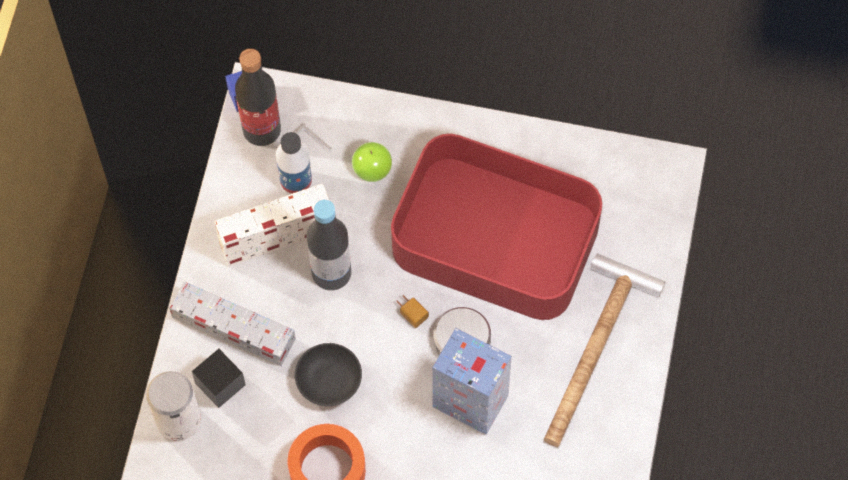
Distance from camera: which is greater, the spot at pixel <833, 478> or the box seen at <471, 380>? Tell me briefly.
It's the spot at pixel <833, 478>.
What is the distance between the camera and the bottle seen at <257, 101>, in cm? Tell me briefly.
Its depth is about 330 centimeters.
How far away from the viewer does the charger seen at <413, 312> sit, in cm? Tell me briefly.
About 330 centimeters from the camera.
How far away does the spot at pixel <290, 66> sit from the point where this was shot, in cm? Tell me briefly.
The camera is 418 centimeters from the spot at pixel <290, 66>.
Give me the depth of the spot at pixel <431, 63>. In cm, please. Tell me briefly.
I'd estimate 418 centimeters.
